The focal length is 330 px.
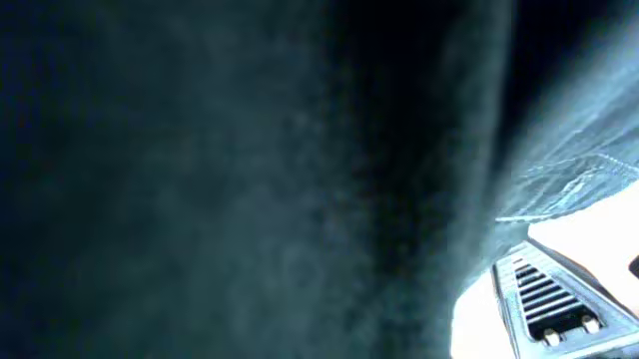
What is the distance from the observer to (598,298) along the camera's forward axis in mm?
179

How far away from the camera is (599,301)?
179mm
